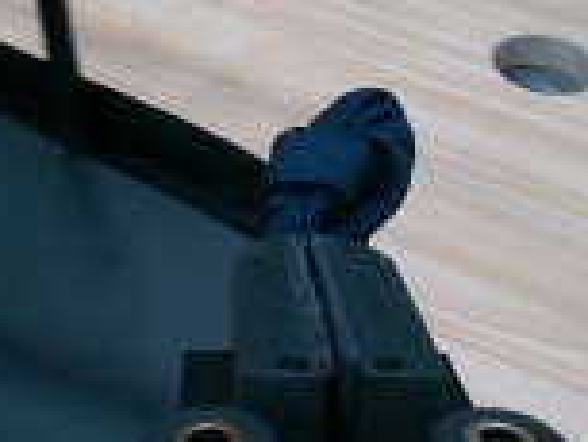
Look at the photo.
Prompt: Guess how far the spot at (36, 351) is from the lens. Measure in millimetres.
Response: 272 millimeters

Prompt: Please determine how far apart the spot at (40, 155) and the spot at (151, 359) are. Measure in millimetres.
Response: 115 millimeters

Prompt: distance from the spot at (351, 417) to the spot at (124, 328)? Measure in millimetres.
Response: 211 millimeters

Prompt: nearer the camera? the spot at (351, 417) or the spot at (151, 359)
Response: the spot at (351, 417)

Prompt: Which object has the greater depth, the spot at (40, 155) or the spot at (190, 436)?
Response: the spot at (40, 155)

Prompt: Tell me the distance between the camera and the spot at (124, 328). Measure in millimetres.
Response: 281 millimeters

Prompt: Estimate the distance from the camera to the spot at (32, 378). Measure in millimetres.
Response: 264 millimeters

